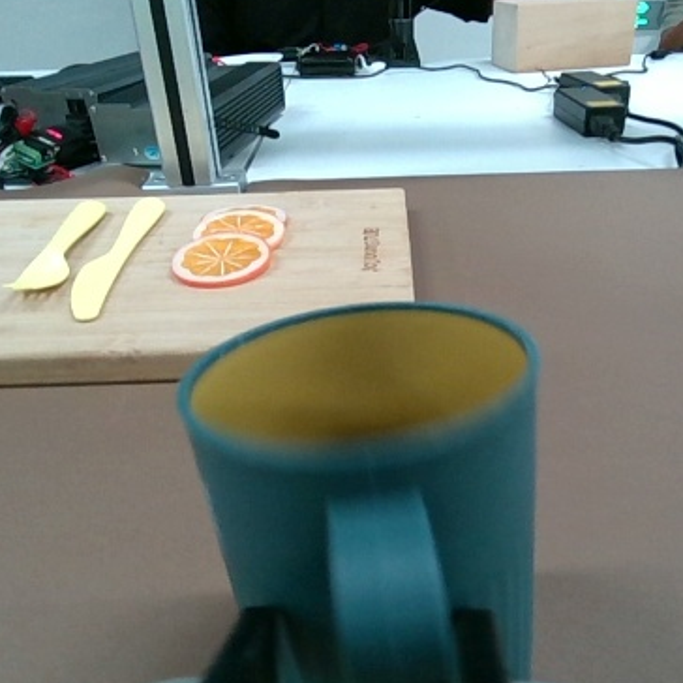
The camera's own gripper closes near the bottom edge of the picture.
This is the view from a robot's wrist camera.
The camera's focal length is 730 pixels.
**To have my jaws aim straight at the cup at pixel 359,505, which way in my camera view: up or down?**
up

